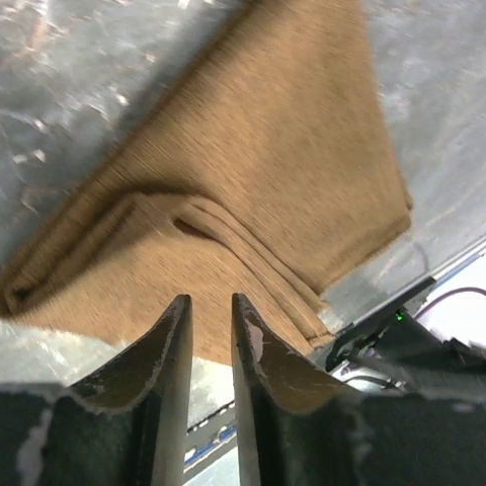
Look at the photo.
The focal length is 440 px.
The separation between the fingertips and the brown napkin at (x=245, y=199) measures 0.071 m.
